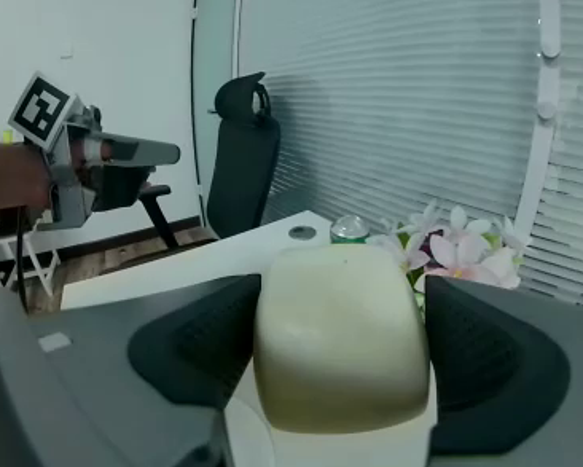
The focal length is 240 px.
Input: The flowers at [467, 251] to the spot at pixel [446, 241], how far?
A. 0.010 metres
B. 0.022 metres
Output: B
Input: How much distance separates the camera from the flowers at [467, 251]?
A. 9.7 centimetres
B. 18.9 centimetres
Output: B
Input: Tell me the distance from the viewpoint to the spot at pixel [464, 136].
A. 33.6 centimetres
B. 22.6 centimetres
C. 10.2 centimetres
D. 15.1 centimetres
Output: A
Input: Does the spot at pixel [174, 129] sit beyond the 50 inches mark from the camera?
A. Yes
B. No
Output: A
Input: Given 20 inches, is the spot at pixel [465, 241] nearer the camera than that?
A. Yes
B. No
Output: A
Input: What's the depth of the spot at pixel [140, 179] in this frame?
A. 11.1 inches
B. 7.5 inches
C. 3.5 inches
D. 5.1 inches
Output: A
